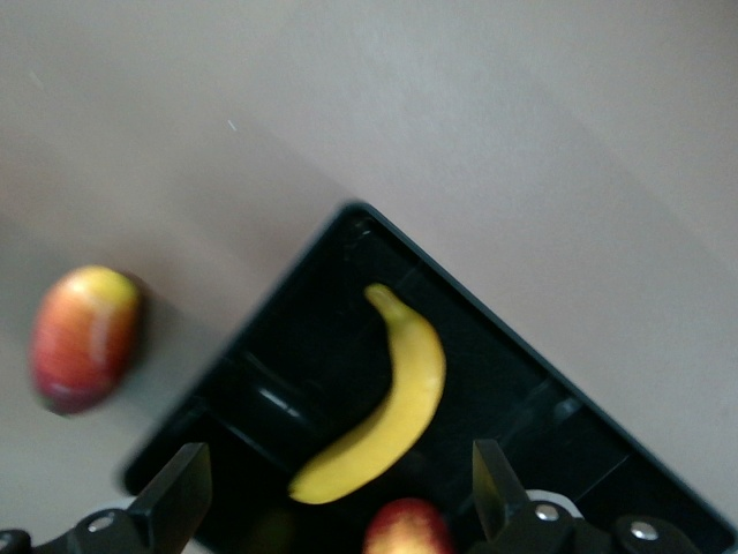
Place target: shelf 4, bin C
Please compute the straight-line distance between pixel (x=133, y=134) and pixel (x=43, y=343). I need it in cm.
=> 16.5 cm.
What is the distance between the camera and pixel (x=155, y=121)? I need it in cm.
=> 33.0 cm.
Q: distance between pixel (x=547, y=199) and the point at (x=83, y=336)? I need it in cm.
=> 35.2 cm.
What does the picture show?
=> A robot gripper is over a black tray holding a banana and a red and yellow fruit, with another red and yellow fruit on the pale surface beside it.
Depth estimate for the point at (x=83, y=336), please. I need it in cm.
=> 31.9 cm.
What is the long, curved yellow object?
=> It is a banana.
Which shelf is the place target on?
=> Shelf 4.
